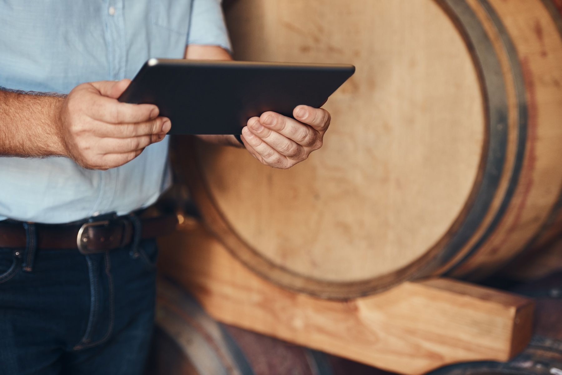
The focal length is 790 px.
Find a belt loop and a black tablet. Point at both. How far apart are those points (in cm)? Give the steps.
Belt loop: at (30, 246), depth ~ 88.5 cm
Black tablet: at (230, 90), depth ~ 74.4 cm
Gap across the image ~ 28.1 cm
Depth gap = 88.5 - 74.4 = 14.1 cm
Total distance = sqrt(gap across the image**2 + depth gap**2) = sqrt(28.1**2 + 14.1**2) = 31.4 cm
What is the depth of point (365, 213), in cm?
102.6
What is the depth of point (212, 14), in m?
1.018
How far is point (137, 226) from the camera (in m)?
0.992
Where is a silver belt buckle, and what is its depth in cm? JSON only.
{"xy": [84, 236], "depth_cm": 92.5}
